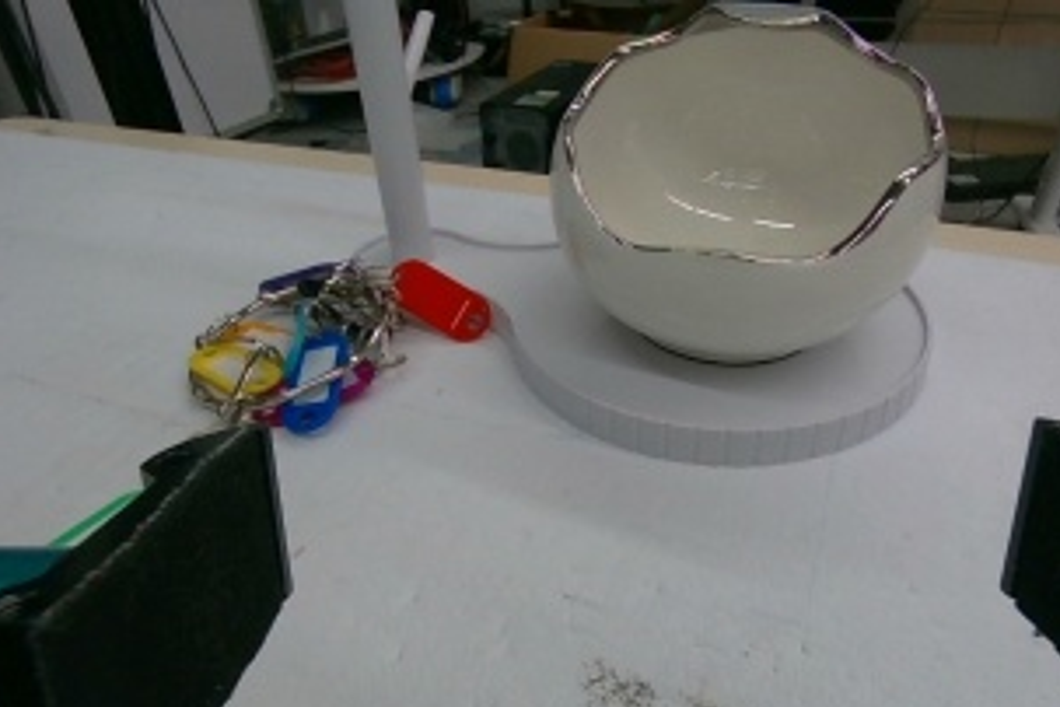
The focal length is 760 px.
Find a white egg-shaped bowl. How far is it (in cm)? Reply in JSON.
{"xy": [746, 183], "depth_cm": 31.2}
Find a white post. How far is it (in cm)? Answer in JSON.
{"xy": [376, 40], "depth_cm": 30.0}
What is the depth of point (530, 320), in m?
0.308
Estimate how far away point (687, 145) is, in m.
0.308
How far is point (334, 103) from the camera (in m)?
2.564
